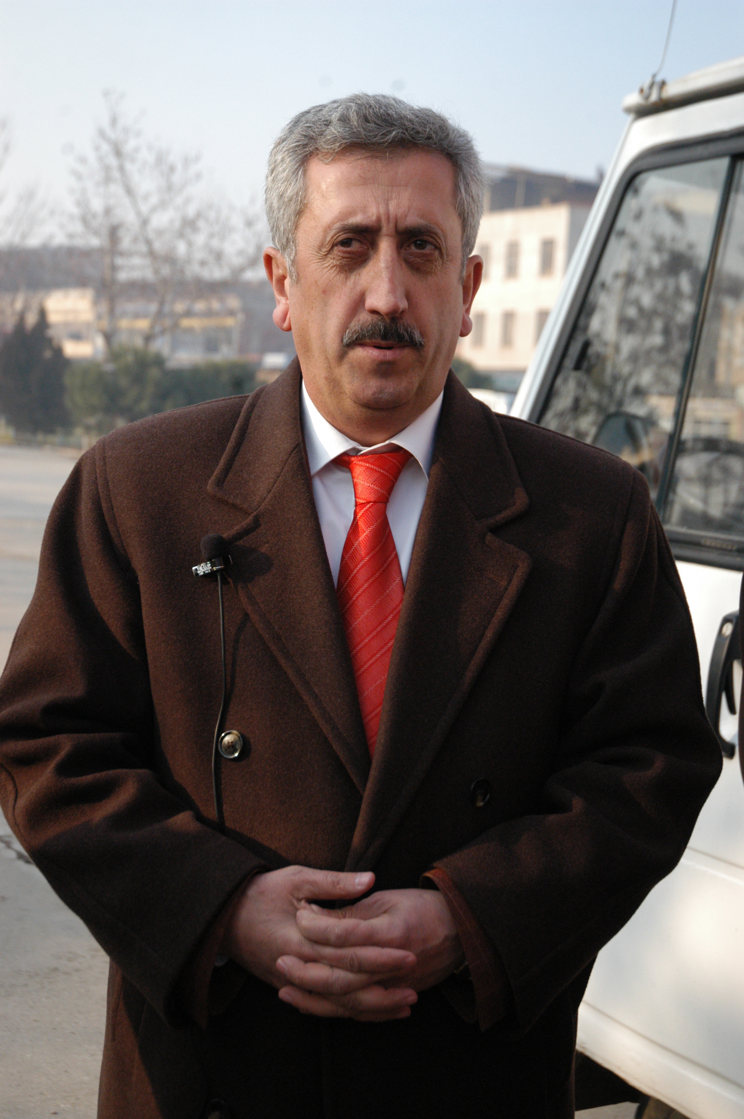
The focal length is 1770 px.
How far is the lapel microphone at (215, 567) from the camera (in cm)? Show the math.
Edge pixels: (225, 541), (216, 821)
Actual span across the view ≈ 23.4 cm
Span in pixels = sqrt((225 - 216)^2 + (821 - 541)^2) = 280 px
Distance = focal length * actual span / span in pixels = 1770 * 23.4 / 280 = 147.9 cm
